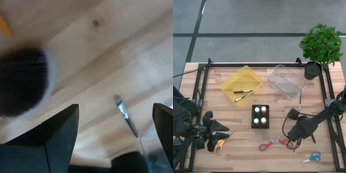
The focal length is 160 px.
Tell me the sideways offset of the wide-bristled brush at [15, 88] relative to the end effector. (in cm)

7.1 centimeters to the left

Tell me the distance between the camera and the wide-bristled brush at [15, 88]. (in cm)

roughly 10.4 centimeters

